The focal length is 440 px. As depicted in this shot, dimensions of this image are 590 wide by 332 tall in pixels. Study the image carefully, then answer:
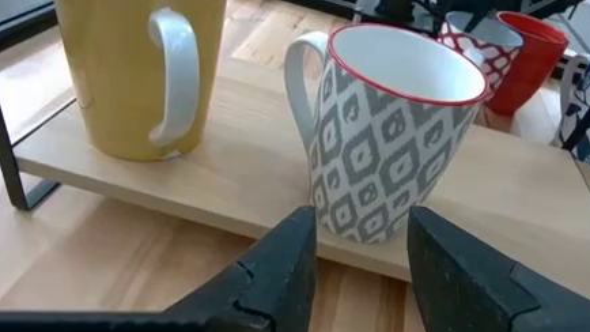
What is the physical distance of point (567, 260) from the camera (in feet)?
0.915

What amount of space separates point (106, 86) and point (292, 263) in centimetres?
20.9

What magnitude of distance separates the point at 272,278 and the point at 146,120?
0.212m

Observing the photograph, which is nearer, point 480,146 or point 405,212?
point 405,212

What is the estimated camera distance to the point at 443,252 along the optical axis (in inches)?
3.11

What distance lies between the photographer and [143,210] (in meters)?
0.314

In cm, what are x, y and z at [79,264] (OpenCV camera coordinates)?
(-12.7, 5.8, 27.2)

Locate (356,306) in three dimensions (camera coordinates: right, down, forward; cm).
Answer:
(3.9, 8.9, 27.9)

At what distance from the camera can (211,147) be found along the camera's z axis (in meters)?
0.304

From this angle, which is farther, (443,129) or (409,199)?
(409,199)

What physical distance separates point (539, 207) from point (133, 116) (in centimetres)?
28.9

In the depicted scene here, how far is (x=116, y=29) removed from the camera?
22.1 cm

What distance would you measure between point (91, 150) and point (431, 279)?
255mm

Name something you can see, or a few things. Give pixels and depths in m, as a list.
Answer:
- grey-patterned mug (386, 135): 0.203 m

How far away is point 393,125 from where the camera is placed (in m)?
0.198

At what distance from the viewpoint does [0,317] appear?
0.124 ft

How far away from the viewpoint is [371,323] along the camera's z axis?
0.270m

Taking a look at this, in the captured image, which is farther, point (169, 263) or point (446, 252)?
point (169, 263)
